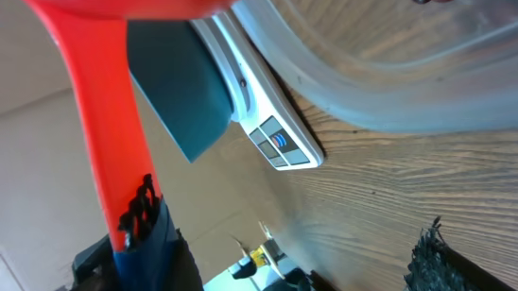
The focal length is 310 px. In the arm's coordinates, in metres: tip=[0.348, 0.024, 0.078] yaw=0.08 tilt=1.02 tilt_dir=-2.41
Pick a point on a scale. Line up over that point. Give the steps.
Scale: pixel (190, 61)
Where the gripper would land: (471, 110)
Offset right in the picture ≈ -0.192 m
Offset up in the picture ≈ -0.080 m (measured parallel to the ground, though from here the point appears above the landing spot)
Picture right, in the arm's axes = (cos(yaw), sin(yaw)) = (cos(0.08), sin(0.08)) = (0.997, 0.080)
Picture up, in the arm's axes = (-sin(yaw), cos(yaw)) = (-0.080, 0.997)
Move = offset right × picture right + offset up × picture up = -0.192 × (0.997, 0.080) + (-0.080) × (-0.080, 0.997) = (-0.185, -0.095) m
New position = tip + move = (0.348, 0.024) + (-0.185, -0.095) = (0.163, -0.071) m
Length of the move = √((-0.185)² + (-0.095)²) = 0.208 m
Lined up before moving (within 0.02 m)? 0.208 ≥ 0.02, so no
